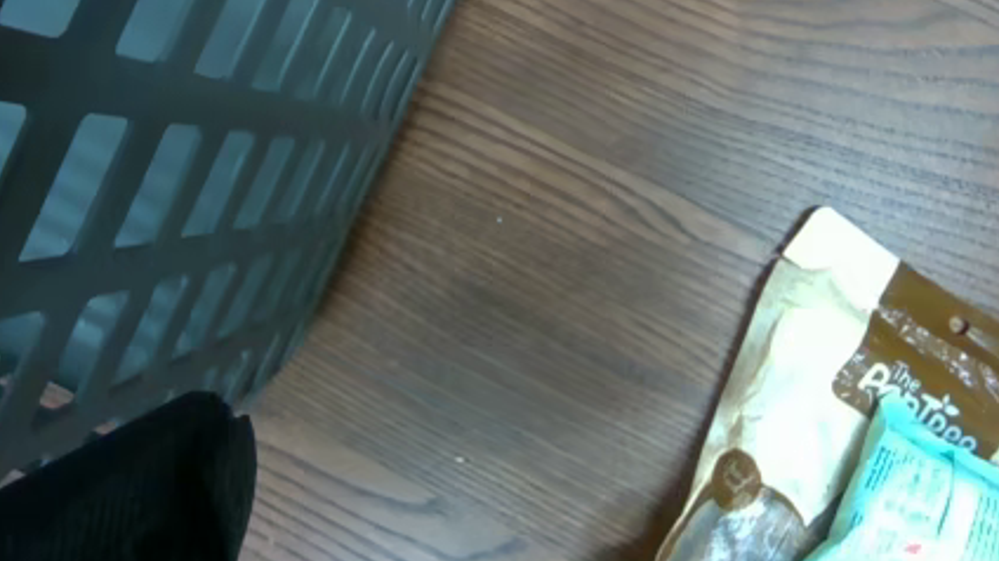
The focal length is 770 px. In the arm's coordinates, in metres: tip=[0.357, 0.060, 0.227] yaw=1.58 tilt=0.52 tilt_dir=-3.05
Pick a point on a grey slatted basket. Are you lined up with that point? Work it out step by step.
Grey slatted basket: pixel (64, 107)
Where the gripper would land: (630, 282)
Offset right in the picture ≈ -0.089 m
Offset up in the picture ≈ 0.044 m
Picture right, in the arm's axes = (cos(yaw), sin(yaw)) = (cos(1.58), sin(1.58)) = (-0.009, 1.000)
Picture up, in the arm's axes = (-sin(yaw), cos(yaw)) = (-1.000, -0.009)
Move = offset right × picture right + offset up × picture up = -0.089 × (-0.009, 1.000) + 0.044 × (-1.000, -0.009) = (-0.043, -0.089) m
Goal = tip + move = (0.357, 0.060) + (-0.043, -0.089) = (0.314, -0.029) m
Length of the move = √((-0.043)² + (-0.089)²) = 0.099 m
Lined up (within 0.02 m)? 0.099 ≥ 0.02, so no
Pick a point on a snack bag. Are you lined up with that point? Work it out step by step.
Snack bag: pixel (865, 335)
Where the gripper would land: (630, 282)
Offset right in the picture ≈ 0.096 m
Offset up in the picture ≈ -0.019 m
Picture right, in the arm's axes = (cos(yaw), sin(yaw)) = (cos(1.58), sin(1.58)) = (-0.009, 1.000)
Picture up, in the arm's axes = (-sin(yaw), cos(yaw)) = (-1.000, -0.009)
Move = offset right × picture right + offset up × picture up = 0.096 × (-0.009, 1.000) + (-0.019) × (-1.000, -0.009) = (0.018, 0.096) m
Goal = tip + move = (0.357, 0.060) + (0.018, 0.096) = (0.375, 0.156) m
Length of the move = √(0.018² + 0.096²) = 0.098 m
Lined up (within 0.02 m)? 0.098 ≥ 0.02, so no
